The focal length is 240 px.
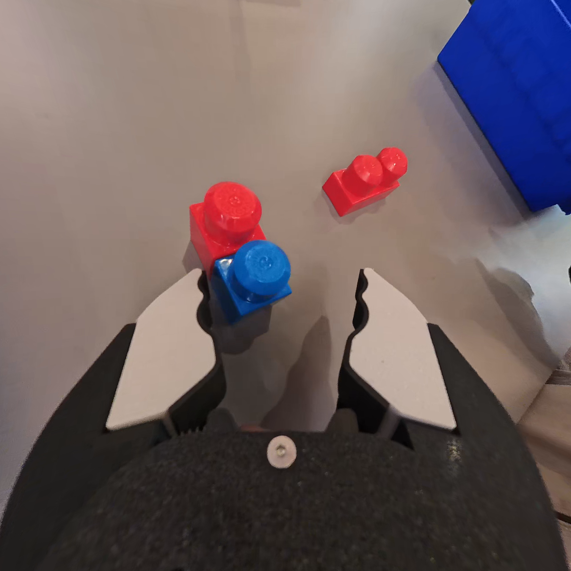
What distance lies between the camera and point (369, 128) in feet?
0.832

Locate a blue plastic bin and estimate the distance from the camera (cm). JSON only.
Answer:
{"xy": [519, 92], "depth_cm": 29.1}

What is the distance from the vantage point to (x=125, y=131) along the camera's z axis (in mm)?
161

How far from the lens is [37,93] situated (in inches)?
5.83

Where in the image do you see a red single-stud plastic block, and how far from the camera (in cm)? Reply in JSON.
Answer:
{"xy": [224, 222], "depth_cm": 10.8}

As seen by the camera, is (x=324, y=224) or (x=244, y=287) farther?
(x=324, y=224)

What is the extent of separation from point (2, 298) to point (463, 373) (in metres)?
0.196

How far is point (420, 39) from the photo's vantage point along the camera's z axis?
0.354 m

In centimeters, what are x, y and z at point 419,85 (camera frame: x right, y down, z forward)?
(17.6, -26.4, 31.5)

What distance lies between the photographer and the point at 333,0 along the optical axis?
300mm

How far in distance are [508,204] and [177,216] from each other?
1.288ft

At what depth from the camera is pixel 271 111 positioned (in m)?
0.212

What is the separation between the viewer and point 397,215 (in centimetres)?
23.1

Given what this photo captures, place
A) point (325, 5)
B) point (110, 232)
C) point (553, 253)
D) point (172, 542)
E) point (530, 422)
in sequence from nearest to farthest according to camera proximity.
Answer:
1. point (172, 542)
2. point (110, 232)
3. point (530, 422)
4. point (325, 5)
5. point (553, 253)

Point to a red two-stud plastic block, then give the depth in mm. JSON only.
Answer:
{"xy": [364, 183], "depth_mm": 179}

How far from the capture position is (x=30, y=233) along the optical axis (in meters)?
0.128

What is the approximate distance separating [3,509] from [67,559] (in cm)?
11.5

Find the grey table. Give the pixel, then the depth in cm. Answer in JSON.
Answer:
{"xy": [123, 108], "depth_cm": 16.5}

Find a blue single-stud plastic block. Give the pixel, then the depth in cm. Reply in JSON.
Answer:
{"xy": [252, 285], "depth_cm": 10.6}

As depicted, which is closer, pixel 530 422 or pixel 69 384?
pixel 69 384

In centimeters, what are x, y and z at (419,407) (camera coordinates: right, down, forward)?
(3.4, 3.1, 6.1)

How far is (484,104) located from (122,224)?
458 millimetres
